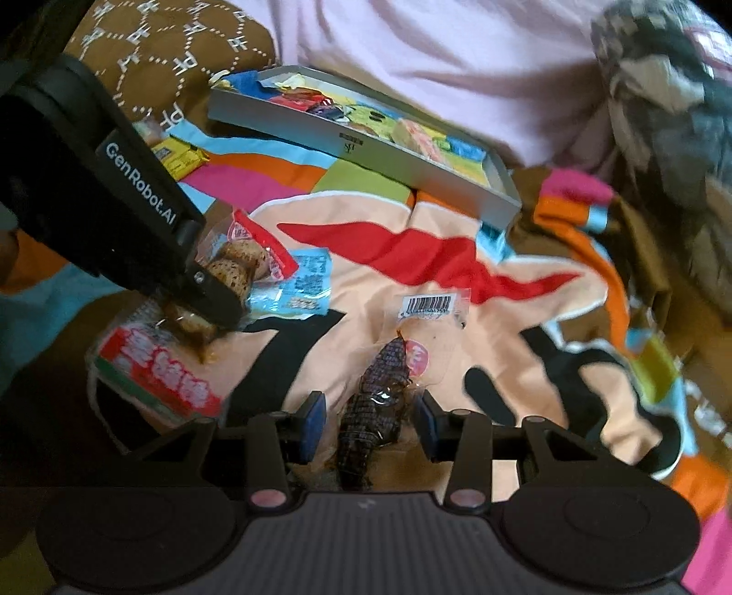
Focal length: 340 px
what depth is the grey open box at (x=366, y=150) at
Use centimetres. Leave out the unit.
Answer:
29.3
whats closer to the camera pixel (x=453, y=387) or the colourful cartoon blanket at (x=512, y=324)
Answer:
pixel (x=453, y=387)
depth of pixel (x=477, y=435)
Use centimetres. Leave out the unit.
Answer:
8.1
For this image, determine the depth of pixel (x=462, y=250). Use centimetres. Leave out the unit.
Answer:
26.1
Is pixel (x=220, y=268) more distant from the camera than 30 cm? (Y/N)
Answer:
N
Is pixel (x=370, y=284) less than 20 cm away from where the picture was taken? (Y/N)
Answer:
N
